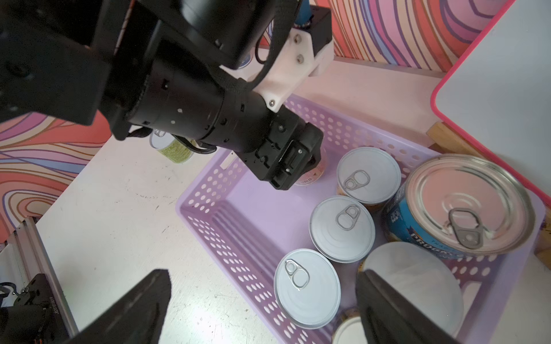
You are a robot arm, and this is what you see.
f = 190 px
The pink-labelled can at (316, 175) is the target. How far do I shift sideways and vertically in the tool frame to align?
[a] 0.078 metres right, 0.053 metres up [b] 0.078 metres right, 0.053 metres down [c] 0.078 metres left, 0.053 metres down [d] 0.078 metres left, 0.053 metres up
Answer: b
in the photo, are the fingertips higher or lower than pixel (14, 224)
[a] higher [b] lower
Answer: b
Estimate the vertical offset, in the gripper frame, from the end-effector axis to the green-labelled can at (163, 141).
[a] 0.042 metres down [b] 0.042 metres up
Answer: a
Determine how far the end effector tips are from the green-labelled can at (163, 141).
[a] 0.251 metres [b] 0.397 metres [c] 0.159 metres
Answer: b
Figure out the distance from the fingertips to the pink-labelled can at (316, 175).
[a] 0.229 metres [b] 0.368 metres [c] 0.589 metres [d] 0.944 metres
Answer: a
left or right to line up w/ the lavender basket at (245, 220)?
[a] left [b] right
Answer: a
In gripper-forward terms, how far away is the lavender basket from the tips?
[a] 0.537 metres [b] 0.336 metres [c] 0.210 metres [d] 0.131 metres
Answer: c
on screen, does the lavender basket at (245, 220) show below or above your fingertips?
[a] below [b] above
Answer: b
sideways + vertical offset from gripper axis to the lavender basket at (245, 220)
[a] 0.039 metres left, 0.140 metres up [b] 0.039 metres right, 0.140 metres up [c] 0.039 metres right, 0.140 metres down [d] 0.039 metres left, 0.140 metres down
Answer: d
